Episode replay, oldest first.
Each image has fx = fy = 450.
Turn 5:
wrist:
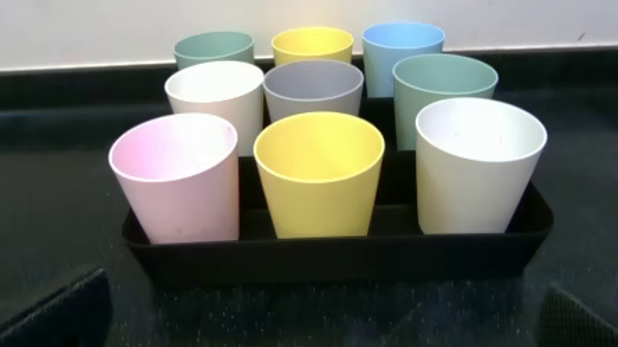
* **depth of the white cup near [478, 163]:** 23.9 cm.
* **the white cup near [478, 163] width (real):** 6.4 cm.
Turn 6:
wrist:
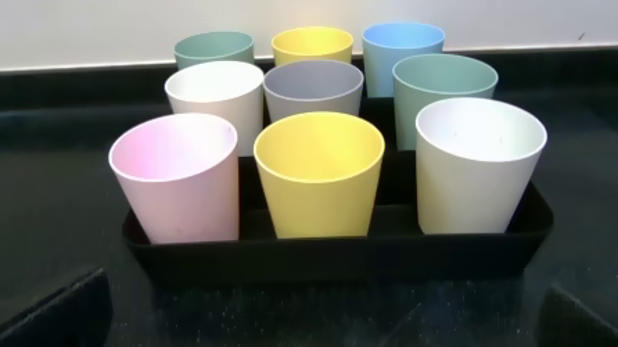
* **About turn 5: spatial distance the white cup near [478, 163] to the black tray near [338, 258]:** 9.6 cm.
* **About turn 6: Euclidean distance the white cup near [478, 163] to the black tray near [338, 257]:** 9.5 cm.
